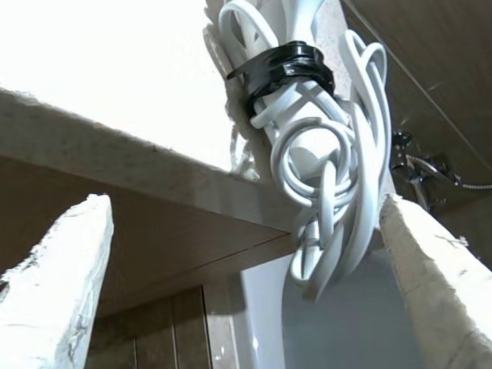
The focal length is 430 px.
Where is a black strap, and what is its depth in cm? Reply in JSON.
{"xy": [281, 69], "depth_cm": 19.3}
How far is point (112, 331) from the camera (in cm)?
67.1
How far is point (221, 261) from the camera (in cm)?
43.0
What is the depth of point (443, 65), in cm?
61.2
